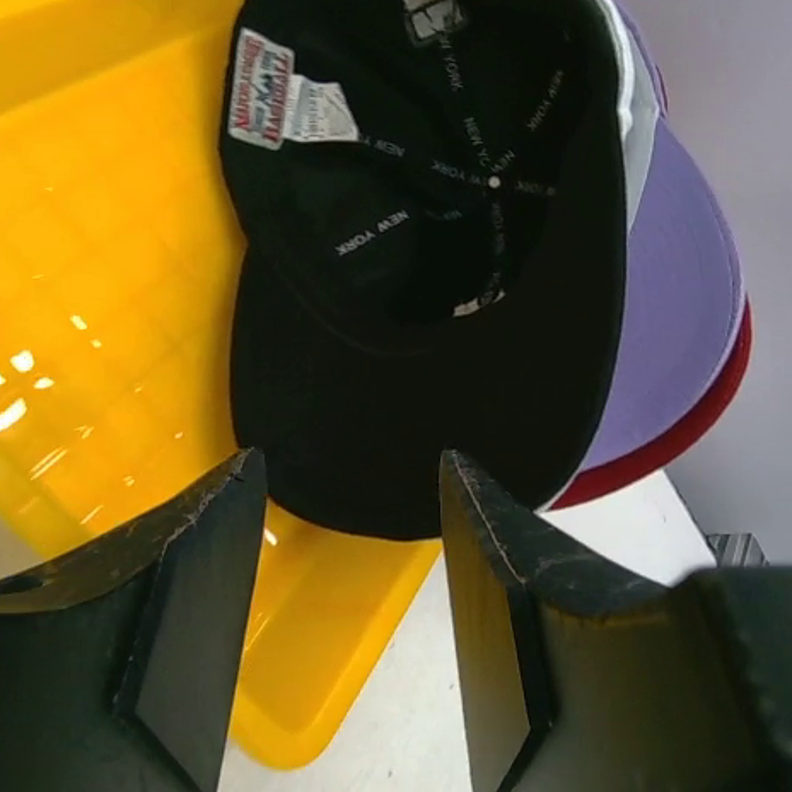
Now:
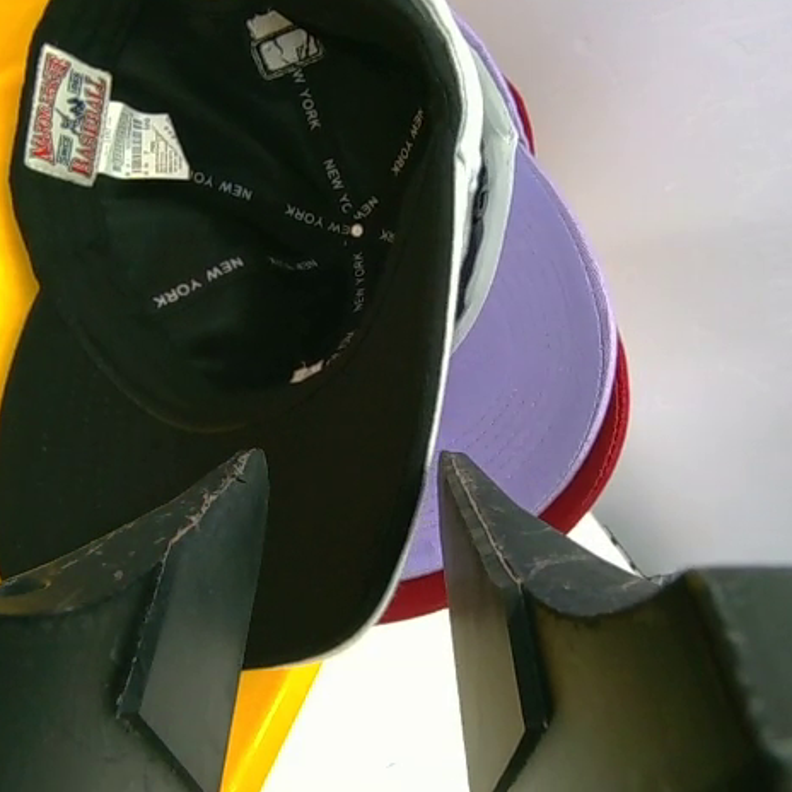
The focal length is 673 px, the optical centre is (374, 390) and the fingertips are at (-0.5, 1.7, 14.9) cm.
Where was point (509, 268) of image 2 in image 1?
[644, 225]
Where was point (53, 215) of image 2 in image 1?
[253, 178]
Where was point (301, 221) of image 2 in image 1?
[446, 174]
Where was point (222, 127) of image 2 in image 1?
[380, 91]
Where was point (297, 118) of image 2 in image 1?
[441, 80]
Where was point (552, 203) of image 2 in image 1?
[689, 170]
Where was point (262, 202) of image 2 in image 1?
[412, 158]
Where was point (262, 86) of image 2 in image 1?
[411, 52]
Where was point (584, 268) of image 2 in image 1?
[720, 231]
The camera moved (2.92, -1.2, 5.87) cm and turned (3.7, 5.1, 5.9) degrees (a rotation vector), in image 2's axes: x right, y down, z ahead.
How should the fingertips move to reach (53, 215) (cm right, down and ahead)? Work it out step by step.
In image 1: (253, 178)
Lens distortion: small
Corrected for the turn = (253, 178) rotated by (-3.7, -5.1, -5.9) degrees = (174, 237)
Parallax in x = 174 - 53 = 121 px
Pixels from centre = 174 - 374 = -200 px
Depth = (focal length * move right - pixels from centre * move ahead) / parallax = (673 * 2.92 - (-200) * 5.87) / 121 = (1965.16 - (-1174)) / 121 = 3139.16 / 121 = 25.9 cm
Right of the camera = (x - centre x) * depth / focal length = (53 - 374) * 25.9 / 673 = -12.4 cm
Down from the camera = (y - centre y) * depth / focal length = (215 - 390) * 25.9 / 673 = -6.7 cm
From the fingertips = (right, down, depth) - fingertips = (-12.4, -6.7, 25.9) - (-0.5, 1.7, 14.9) = (-11.9, -8.4, 11.0) cm
Is that point where the fingertips would close? no
